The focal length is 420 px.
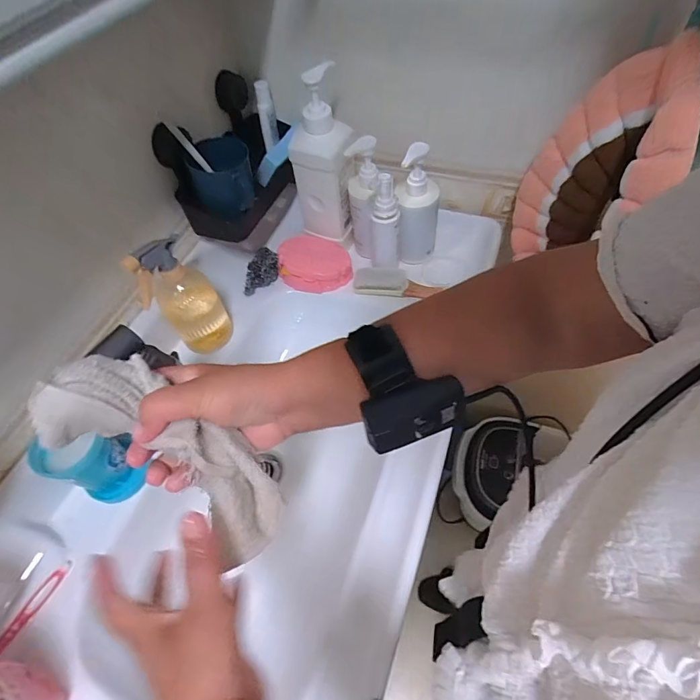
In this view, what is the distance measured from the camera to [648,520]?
154 millimetres

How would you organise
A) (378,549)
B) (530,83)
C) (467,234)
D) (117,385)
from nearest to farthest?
1. (117,385)
2. (378,549)
3. (530,83)
4. (467,234)

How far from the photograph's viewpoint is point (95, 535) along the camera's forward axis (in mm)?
525

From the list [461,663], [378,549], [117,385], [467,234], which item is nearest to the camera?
[117,385]

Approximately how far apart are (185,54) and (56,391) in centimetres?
58.4

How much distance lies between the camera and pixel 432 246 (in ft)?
2.319

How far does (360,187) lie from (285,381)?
1.453ft

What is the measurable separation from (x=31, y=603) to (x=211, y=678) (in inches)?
15.30

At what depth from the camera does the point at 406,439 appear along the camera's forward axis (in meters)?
0.272

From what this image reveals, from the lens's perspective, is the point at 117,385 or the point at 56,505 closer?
the point at 117,385

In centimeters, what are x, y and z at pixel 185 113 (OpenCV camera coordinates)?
(-26.1, -37.6, 66.1)

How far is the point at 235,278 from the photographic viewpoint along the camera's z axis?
70.3 cm

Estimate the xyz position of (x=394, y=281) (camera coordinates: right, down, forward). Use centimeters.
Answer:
(7.2, -11.1, 66.7)

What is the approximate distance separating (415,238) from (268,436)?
0.480m

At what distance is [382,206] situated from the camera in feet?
1.976

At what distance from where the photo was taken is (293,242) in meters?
0.691

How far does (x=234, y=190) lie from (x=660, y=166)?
50.9 cm

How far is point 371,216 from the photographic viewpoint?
24.83 inches

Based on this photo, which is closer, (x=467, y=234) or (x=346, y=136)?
(x=346, y=136)

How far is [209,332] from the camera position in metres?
0.643

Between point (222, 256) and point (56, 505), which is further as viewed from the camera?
point (222, 256)

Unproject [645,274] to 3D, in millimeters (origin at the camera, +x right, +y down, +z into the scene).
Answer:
(155, -40, 218)

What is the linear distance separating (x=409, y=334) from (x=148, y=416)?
0.186 m
